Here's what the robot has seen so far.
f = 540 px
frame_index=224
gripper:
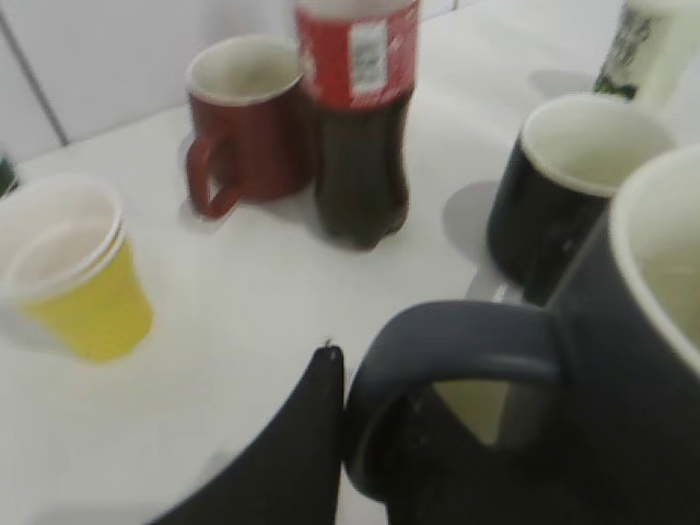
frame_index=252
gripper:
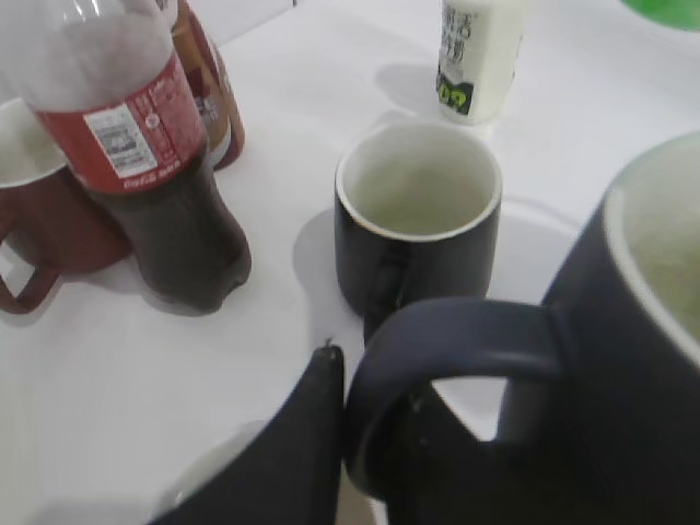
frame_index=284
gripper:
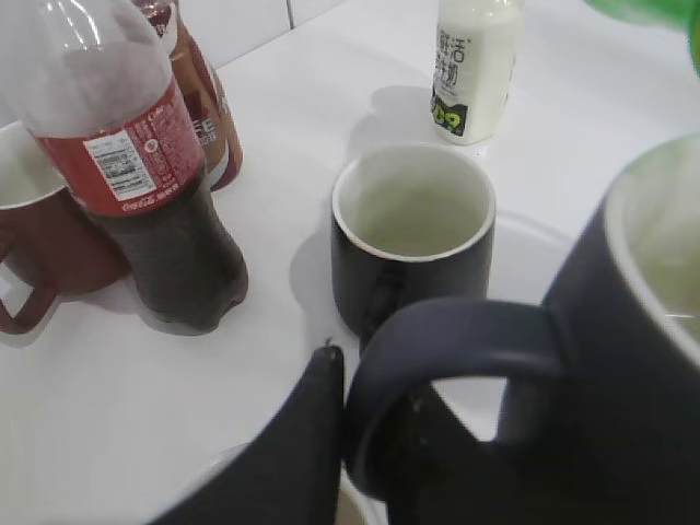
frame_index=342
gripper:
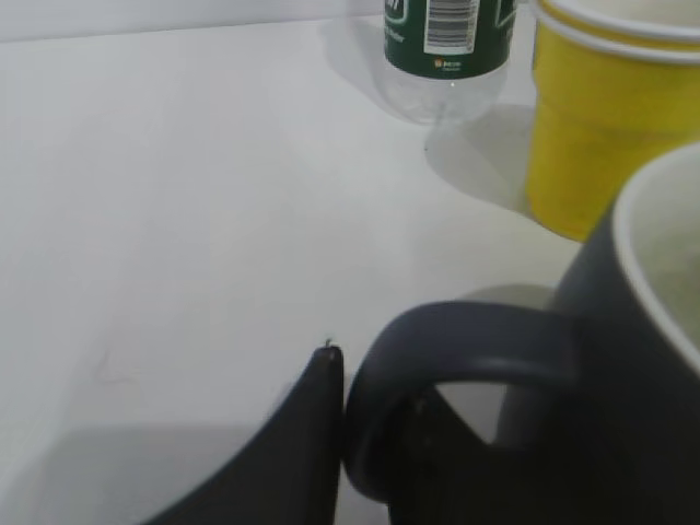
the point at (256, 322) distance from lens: 6.9 in
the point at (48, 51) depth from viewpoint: 12.7 in
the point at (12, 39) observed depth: 13.3 in
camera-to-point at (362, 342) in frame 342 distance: 6.6 in
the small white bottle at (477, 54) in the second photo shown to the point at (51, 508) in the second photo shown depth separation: 4.0 in
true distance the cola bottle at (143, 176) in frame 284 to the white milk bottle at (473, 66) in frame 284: 9.3 in
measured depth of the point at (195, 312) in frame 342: 7.0 in
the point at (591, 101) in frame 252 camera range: 16.3 in
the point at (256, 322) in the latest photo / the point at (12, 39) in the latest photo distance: 11.3 in
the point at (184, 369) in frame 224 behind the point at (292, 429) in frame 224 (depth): 8.5 in
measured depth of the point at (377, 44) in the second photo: 18.9 in
